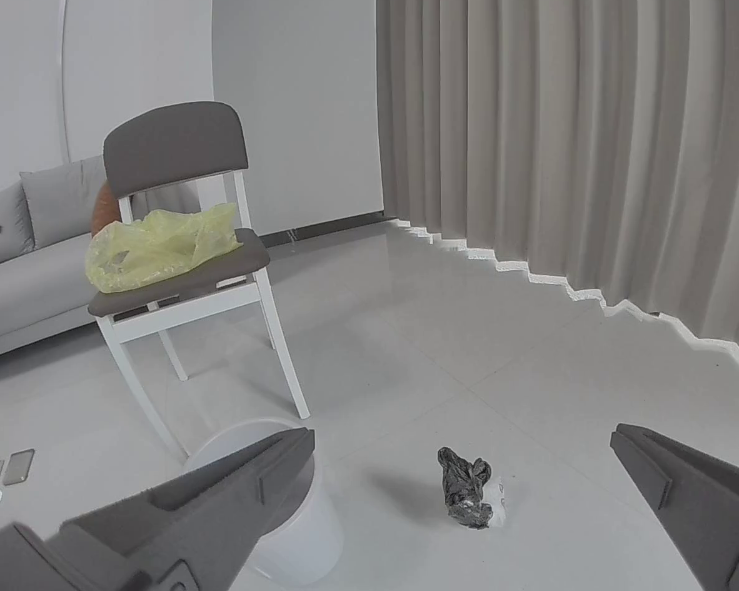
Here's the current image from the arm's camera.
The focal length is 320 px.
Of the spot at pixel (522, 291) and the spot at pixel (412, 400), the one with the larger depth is the spot at pixel (522, 291).
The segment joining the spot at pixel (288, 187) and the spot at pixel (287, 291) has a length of 0.9m.
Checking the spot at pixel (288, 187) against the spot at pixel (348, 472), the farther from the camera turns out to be the spot at pixel (288, 187).
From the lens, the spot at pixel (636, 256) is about 0.9m away.
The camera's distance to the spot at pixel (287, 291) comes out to 1.6m.
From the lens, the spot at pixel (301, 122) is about 2.1m away.
